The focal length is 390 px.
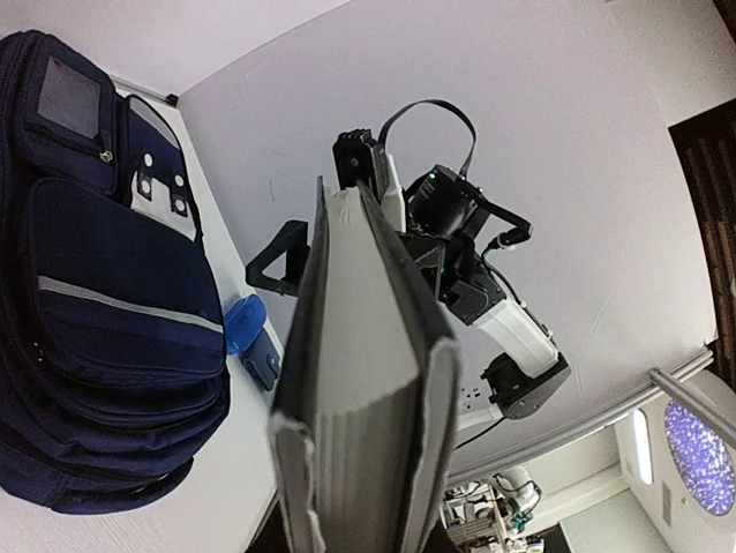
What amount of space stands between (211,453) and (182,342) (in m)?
0.218

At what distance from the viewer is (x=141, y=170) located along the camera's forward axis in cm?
34.9

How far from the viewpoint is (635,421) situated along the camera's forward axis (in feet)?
11.920

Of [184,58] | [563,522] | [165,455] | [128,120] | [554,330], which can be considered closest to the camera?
[165,455]

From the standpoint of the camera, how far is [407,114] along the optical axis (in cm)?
71.3

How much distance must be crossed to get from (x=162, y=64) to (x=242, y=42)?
0.171m

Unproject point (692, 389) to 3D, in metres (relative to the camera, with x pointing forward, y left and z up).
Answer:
(0.612, -0.688, -0.241)

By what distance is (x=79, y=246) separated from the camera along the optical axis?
0.742ft

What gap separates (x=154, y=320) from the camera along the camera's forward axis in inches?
11.09

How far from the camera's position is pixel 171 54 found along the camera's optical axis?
58.8 centimetres

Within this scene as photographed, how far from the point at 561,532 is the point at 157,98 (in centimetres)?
622.5

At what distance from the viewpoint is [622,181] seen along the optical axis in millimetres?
681

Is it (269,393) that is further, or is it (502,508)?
(502,508)

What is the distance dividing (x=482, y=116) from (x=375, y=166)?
52.1cm

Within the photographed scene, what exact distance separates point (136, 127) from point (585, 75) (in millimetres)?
803

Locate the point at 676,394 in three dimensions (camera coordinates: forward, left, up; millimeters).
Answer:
(643, -667, -256)

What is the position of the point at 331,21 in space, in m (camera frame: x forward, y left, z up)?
(0.691, 0.072, 0.525)

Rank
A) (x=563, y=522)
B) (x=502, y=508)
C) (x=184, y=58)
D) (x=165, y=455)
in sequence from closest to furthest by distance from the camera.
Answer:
1. (x=165, y=455)
2. (x=184, y=58)
3. (x=502, y=508)
4. (x=563, y=522)

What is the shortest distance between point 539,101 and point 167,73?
2.435ft

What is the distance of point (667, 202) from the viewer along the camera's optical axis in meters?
0.673

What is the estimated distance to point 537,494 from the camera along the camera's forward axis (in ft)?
5.952

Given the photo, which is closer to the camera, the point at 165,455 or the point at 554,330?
the point at 165,455

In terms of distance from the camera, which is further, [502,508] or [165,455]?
[502,508]
